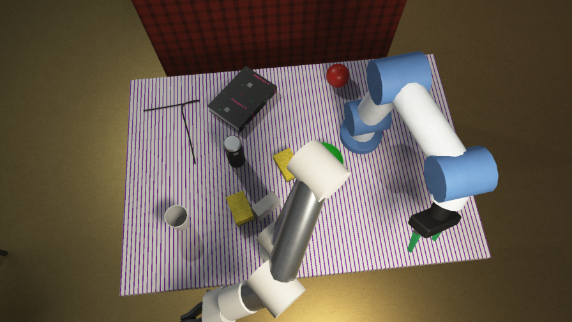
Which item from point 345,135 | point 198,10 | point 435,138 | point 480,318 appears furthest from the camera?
point 480,318

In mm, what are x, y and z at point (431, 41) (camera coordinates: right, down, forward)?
(913, -748, 2633)

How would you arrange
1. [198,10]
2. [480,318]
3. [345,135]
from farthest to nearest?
[480,318] → [198,10] → [345,135]

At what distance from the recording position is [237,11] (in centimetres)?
169.3

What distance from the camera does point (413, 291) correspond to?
2.06 m

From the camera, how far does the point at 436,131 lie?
0.88m

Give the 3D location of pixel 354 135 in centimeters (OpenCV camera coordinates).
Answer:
(20.1, -7.6, 122.4)

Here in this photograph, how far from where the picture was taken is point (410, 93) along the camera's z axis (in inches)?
35.53

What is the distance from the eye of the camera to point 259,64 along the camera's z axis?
80.34 inches

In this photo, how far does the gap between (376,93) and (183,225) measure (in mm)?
642

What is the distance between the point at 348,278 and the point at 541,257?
0.99 metres

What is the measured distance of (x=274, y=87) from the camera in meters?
1.40

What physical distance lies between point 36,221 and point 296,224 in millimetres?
1921

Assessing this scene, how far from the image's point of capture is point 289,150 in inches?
51.79

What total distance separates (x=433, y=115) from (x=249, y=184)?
2.029 ft

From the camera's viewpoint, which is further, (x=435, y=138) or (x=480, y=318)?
(x=480, y=318)

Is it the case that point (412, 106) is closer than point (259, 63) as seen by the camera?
Yes

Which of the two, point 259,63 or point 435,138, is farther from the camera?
point 259,63

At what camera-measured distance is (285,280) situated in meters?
0.85

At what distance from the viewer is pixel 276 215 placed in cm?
126.5

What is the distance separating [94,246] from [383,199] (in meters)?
1.58

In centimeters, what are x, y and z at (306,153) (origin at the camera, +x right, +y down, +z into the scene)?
(4.0, -1.5, 80.8)

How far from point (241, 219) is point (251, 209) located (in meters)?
0.04
